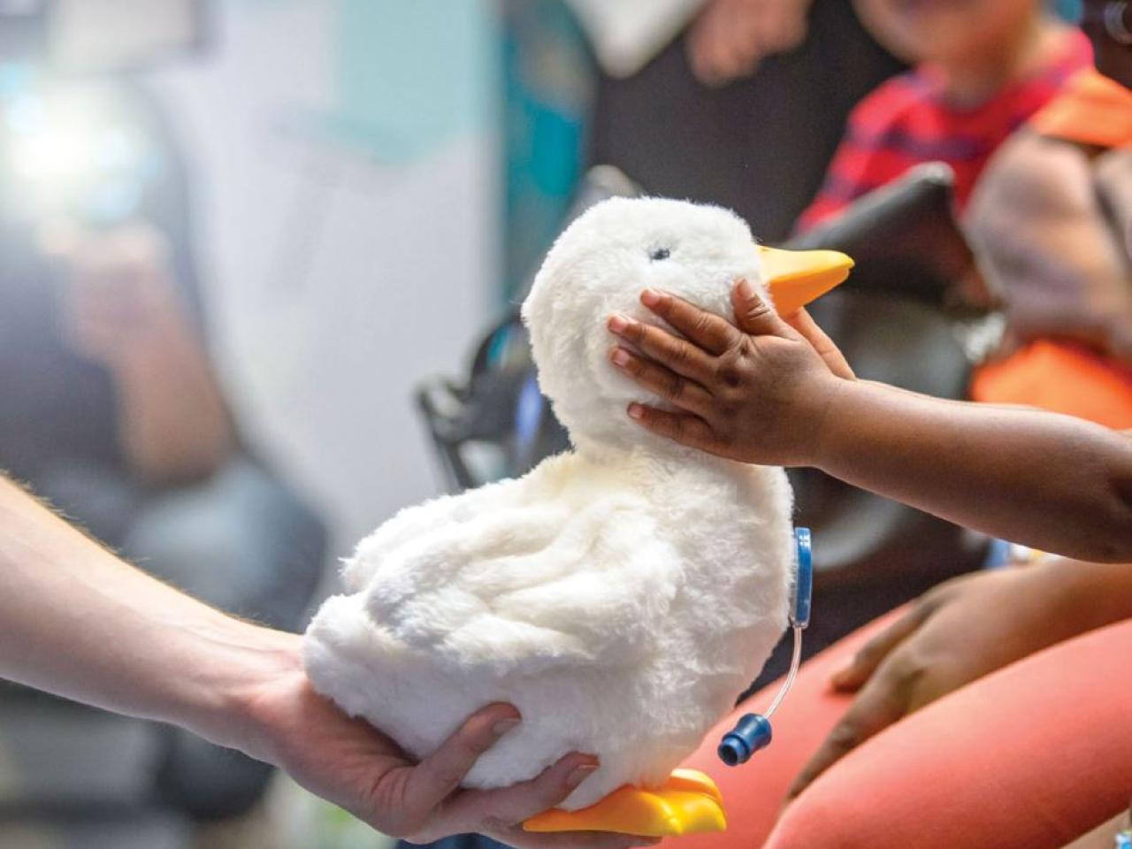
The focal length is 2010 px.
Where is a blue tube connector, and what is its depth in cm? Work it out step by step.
Location: (801, 578)
Edges: (799, 627), (805, 528)
Size in the image = sqrt((805 - 799)**2 + (627 - 528)**2) = 99 px
Actual size ~ 4.5 cm
Distance from the camera = focal length * actual size / size in the image = 2010 * 4.5 / 99 = 91.4 cm
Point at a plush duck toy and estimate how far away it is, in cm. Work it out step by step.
Location: (586, 556)
Edges: (492, 787), (714, 207)
Size in the image = sqrt((714 - 492)**2 + (787 - 207)**2) = 621 px
Actual size ~ 26.7 cm
Distance from the camera = focal length * actual size / size in the image = 2010 * 26.7 / 621 = 86.4 cm
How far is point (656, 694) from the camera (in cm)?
85.2
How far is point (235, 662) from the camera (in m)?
0.975
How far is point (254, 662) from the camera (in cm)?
97.6
